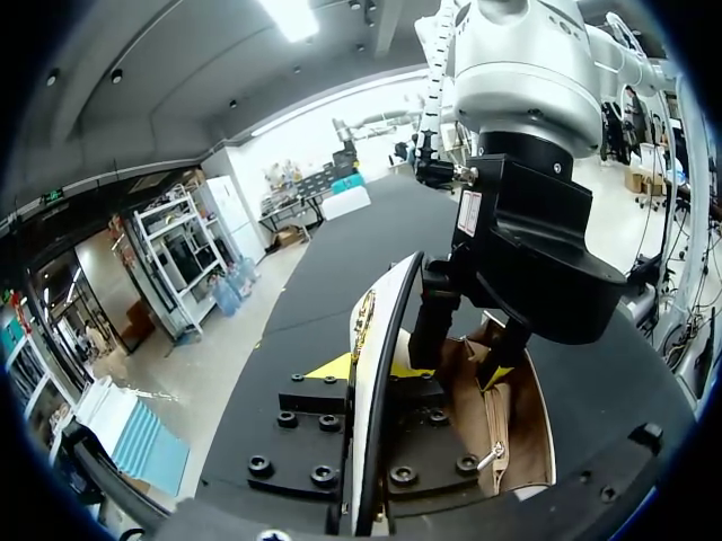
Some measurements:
What's the spatial distance between pixel 265,96 and pixel 232,287, in centimetres? Leave out the unit. Answer: 452.6
the depth at pixel 232,287, in centimetres? Leave out the unit. Answer: 319.9
Find the depth of pixel 279,310. Use centimetres. Leave out the unit. Answer: 64.7
how far away is pixel 375,237 from the camera in this shot
Use centimetres. Leave out the unit. Answer: 89.4
Depth of pixel 501,378 from the viewer, in centimetres? Leave out the unit. Answer: 16.8
Compute the depth of pixel 265,96 in camera coordinates. Use centimetres. Leave out the unit. Answer: 426.3
Depth order question: does pixel 191,388 come after pixel 275,463 going away from the camera? Return a boolean. Answer: true
